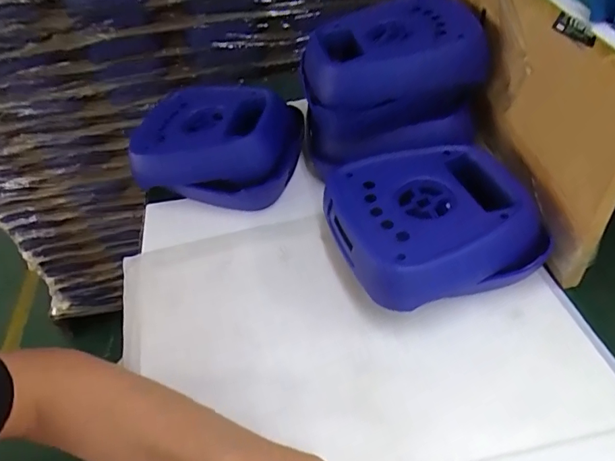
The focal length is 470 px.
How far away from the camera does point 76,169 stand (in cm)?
100.2

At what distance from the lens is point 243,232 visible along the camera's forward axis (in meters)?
0.512

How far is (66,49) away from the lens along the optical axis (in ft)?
2.704

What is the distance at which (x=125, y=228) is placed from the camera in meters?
1.158

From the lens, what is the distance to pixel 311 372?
39.2 centimetres

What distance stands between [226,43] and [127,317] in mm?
644

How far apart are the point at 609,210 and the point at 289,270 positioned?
0.281m

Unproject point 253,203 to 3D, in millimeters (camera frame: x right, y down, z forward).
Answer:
(-62, -31, 536)

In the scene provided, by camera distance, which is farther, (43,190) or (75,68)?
(43,190)

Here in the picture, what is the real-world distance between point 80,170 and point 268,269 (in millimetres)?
709

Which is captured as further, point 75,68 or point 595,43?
point 75,68

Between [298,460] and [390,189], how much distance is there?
0.254m

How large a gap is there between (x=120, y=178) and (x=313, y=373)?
821mm

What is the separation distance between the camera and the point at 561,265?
418 mm

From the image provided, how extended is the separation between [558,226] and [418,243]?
132 millimetres

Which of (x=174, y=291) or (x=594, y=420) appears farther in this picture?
(x=174, y=291)

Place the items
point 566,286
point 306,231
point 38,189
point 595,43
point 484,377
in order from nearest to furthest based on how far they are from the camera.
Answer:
1. point 595,43
2. point 484,377
3. point 566,286
4. point 306,231
5. point 38,189

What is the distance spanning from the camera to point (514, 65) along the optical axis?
45.1 cm

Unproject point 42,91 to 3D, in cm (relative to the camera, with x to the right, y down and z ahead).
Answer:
(-48.6, -25.4, 86.6)

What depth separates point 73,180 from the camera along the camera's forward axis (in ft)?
3.323

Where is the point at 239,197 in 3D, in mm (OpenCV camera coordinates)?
(-77, -37, 529)

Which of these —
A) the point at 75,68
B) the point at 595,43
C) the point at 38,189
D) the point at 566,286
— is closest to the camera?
the point at 595,43

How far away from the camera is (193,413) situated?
1.086 ft
